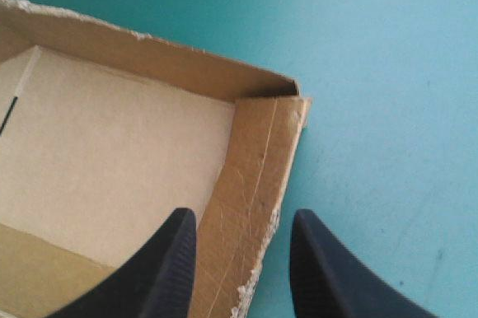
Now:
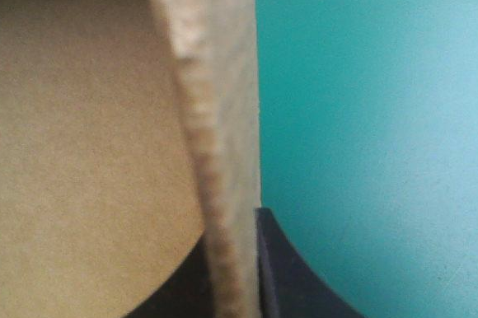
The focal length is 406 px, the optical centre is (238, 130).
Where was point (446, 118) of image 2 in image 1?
[326, 12]
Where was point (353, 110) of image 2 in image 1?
[240, 3]
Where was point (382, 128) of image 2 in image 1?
[269, 22]
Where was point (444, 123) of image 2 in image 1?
[325, 17]
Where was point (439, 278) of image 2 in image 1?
[315, 160]
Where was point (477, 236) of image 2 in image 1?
[347, 120]
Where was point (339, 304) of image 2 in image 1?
on the gripper
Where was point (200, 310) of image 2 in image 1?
on the gripper
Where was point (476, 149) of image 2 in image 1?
[351, 43]
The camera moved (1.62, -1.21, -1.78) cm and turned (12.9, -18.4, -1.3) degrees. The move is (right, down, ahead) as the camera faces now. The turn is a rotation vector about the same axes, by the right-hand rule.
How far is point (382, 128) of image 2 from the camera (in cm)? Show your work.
Match in image 1: (269, 22)
Lens distortion: small
Without the rotation = (269, 22) rotated by (-12.9, 18.4, 1.3) degrees = (407, 114)
Shift in x = 407 - 382 = 25 px
Pixels from centre = 407 - 238 = 169 px
Depth = (focal length × move right - pixels from centre × move ahead) / shift = (406 × 1.62 - 169 × (-1.78)) / 25 = (657.72 - (-300.82)) / 25 = 958.54 / 25 = 38.3 cm
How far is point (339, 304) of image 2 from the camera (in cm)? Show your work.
Match in image 1: it moves with the camera, so can't triangulate
Depth by eye ≈ 7.3 cm
